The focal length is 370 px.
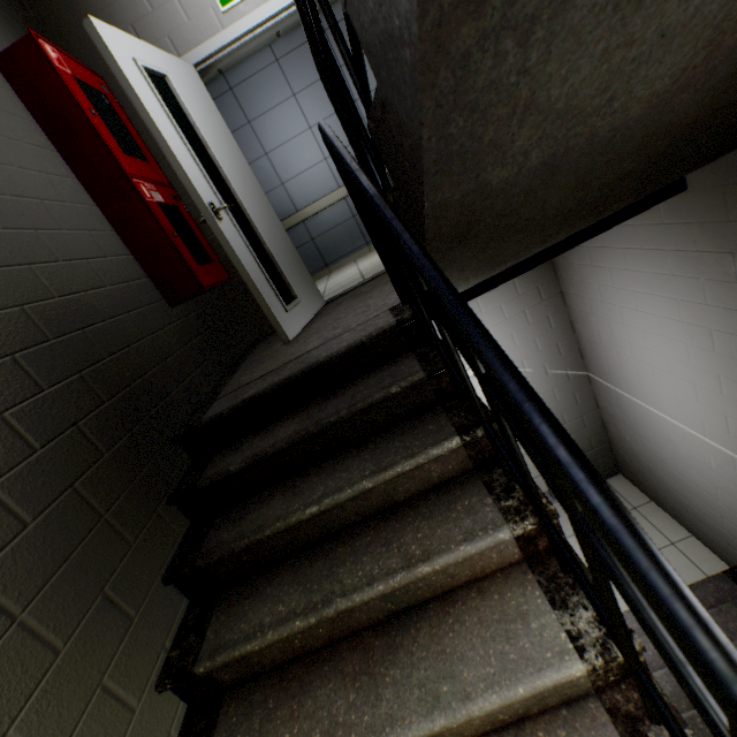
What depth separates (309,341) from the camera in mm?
2408

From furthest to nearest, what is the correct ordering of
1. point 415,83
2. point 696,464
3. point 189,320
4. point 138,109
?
1. point 696,464
2. point 189,320
3. point 138,109
4. point 415,83

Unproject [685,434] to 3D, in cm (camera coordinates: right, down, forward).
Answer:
(252, 53, 293)

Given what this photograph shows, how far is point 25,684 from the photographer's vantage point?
0.99 m

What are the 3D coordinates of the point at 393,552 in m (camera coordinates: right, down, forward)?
(0.09, 0.65, 1.29)

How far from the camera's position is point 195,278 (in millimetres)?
2539

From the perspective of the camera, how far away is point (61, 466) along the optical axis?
4.43 ft

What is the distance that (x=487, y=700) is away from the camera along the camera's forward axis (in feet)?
3.16

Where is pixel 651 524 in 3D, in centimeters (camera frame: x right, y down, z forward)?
(296, 163, 386)

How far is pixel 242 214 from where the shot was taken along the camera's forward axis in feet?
9.04

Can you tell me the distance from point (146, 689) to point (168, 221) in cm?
253

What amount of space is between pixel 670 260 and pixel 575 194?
1.53 m

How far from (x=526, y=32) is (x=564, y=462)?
641 millimetres

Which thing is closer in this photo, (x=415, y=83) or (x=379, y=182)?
(x=415, y=83)

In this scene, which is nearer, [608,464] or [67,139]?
[67,139]

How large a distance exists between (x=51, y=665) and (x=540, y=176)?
6.38 ft

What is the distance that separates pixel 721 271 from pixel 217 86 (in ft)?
22.0

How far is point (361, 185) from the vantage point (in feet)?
3.99

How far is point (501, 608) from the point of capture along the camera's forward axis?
3.74ft

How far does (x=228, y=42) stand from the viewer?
283 cm

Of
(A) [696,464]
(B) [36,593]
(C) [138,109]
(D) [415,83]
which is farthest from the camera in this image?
(A) [696,464]

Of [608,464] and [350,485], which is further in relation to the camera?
[608,464]

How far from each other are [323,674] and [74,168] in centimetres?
299
